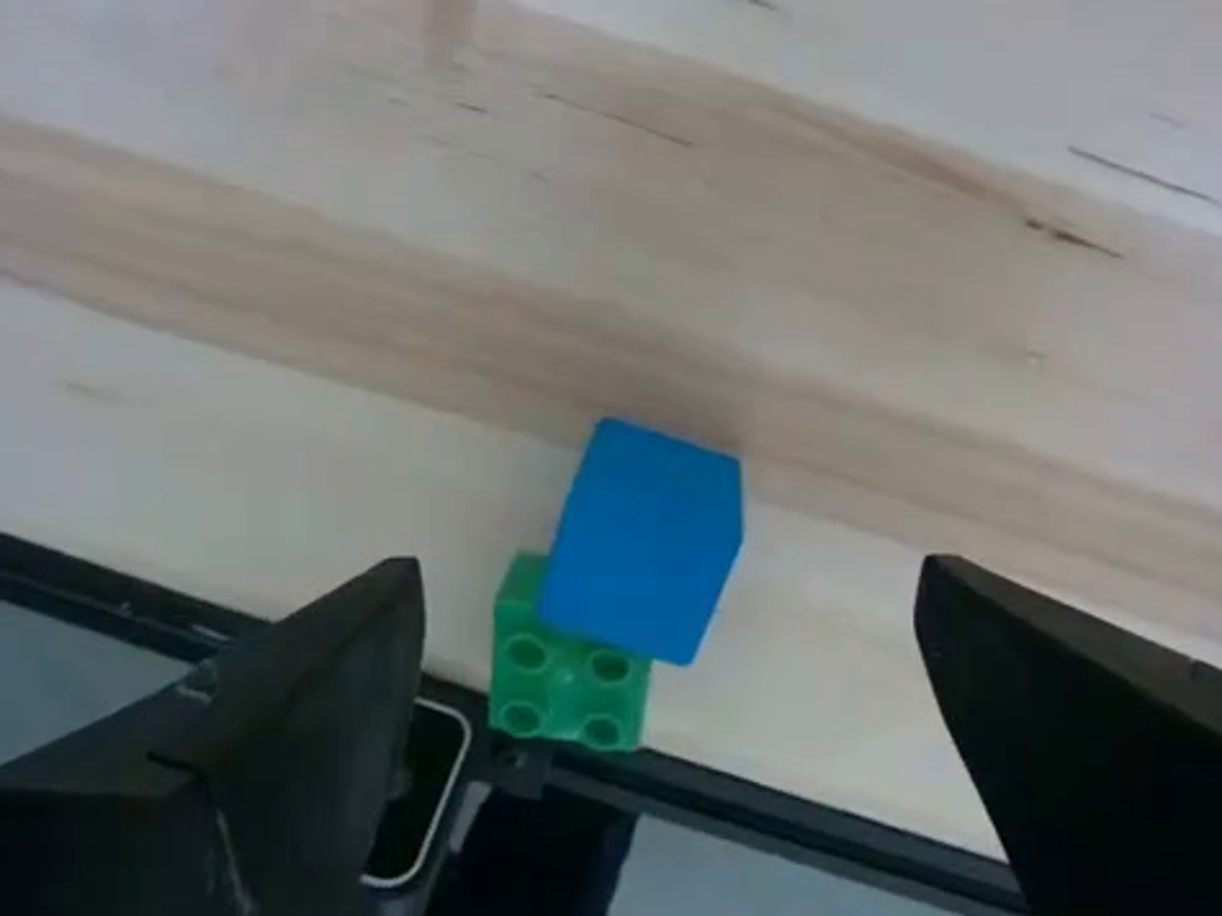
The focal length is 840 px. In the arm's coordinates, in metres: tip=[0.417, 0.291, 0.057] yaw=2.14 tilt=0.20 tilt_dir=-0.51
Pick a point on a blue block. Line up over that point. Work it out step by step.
Blue block: pixel (647, 544)
Spot straight below the gripper: (723, 421)
Offset right in the picture ≈ -0.010 m
Offset up in the picture ≈ -0.010 m
Picture right, in the arm's axes = (cos(yaw), sin(yaw)) = (cos(2.14), sin(2.14)) = (-0.539, 0.842)
Picture up, in the arm's axes = (-sin(yaw), cos(yaw)) = (-0.842, -0.539)
Move = offset right · picture right + offset up · picture up = -0.010 · (-0.539, 0.842) + (-0.010) · (-0.842, -0.539) = (0.014, -0.003) m
Target = tip + move = (0.417, 0.291) + (0.014, -0.003) = (0.431, 0.288) m
Distance to move = √(0.014² + (-0.003)²) = 0.014 m
Lined up before the move (within 0.02 m)? 0.014 < 0.02, so yes
